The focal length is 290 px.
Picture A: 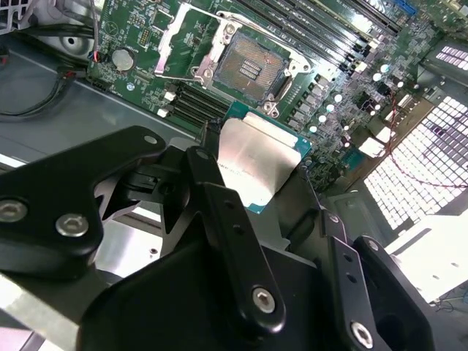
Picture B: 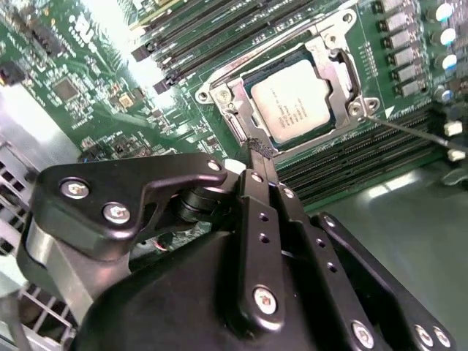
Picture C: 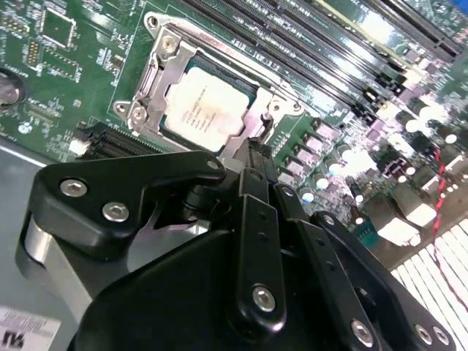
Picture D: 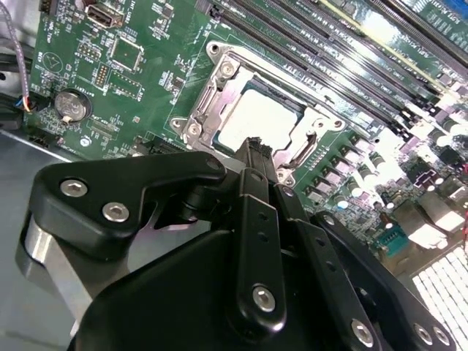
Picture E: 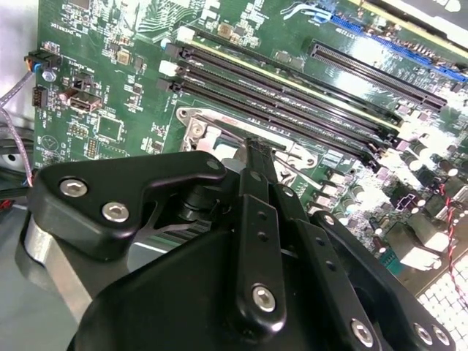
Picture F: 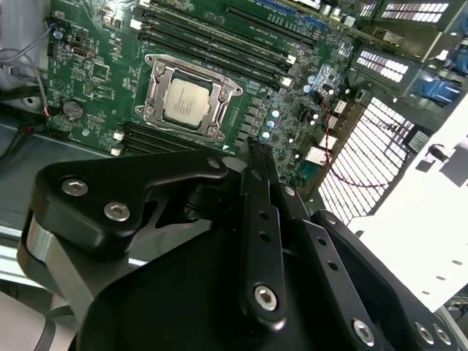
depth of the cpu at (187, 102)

~30.2 cm

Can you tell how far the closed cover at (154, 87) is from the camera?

~29.6 cm

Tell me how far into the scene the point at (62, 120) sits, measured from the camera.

~32.0 cm

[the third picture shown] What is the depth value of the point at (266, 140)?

~18.1 cm

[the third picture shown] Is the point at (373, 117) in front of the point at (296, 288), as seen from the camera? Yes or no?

no

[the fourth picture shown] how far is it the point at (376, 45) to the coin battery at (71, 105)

~19.2 cm

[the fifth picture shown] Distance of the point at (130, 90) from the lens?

~18.6 cm

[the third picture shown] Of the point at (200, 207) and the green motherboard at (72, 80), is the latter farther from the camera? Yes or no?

yes

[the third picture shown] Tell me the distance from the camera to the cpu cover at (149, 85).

~16.7 cm

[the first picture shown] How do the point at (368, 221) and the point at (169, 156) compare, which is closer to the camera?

the point at (169, 156)

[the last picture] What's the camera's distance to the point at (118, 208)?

~7.5 cm

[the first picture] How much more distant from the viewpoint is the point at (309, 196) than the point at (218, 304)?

~6.8 cm

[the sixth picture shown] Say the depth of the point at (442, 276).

~48.5 cm

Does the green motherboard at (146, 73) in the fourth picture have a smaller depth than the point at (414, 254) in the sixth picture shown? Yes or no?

yes

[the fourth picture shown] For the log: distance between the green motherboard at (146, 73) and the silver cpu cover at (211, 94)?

~4.3 cm

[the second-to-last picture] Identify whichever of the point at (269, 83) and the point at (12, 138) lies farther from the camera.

the point at (12, 138)

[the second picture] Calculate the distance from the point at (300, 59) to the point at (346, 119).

~4.7 cm

